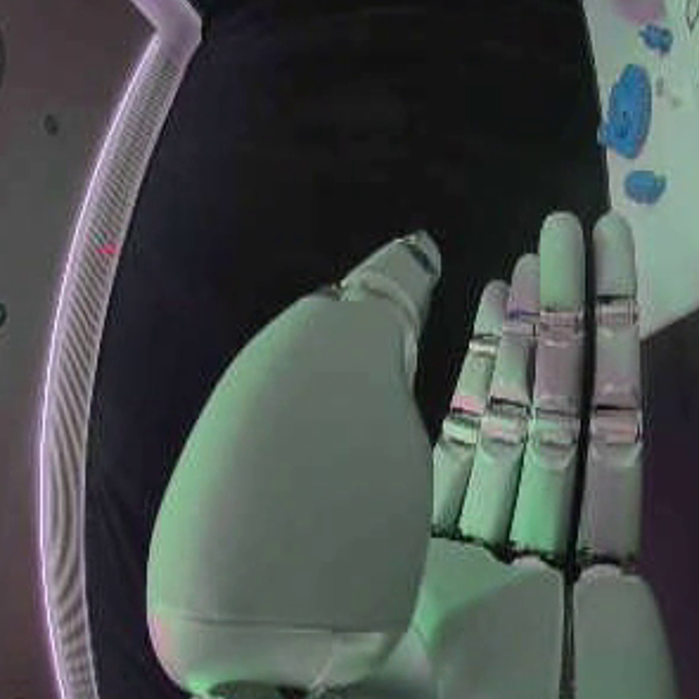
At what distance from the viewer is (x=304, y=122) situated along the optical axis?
2.885 ft

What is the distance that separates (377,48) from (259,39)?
603 millimetres

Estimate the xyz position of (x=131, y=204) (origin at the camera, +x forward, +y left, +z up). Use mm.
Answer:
(1222, 990, 508)

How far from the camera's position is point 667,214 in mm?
136

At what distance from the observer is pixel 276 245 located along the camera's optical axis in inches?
33.08

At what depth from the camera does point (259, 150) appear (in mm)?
935

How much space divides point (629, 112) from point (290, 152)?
87.6cm

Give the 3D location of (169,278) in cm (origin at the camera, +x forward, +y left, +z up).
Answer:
(101.8, 62.5, 19.3)

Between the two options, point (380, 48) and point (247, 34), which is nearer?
point (380, 48)

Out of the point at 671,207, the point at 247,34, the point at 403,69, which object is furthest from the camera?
the point at 247,34

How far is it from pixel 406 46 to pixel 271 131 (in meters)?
0.46

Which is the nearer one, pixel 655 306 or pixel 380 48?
pixel 655 306

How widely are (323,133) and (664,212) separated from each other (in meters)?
0.86

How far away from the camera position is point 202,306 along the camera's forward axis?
36.35 inches

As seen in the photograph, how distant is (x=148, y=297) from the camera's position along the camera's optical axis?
1061mm

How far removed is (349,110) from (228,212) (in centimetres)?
43.9

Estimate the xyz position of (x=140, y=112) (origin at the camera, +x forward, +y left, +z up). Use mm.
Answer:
(1199, 1008, 875)

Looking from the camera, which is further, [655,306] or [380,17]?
[380,17]

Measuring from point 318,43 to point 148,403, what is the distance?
3.714 feet

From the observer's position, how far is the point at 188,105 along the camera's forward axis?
119.5cm

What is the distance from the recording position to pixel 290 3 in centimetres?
102.7

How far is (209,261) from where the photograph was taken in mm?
940

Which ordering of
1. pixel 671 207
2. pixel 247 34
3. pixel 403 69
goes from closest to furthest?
pixel 671 207
pixel 403 69
pixel 247 34
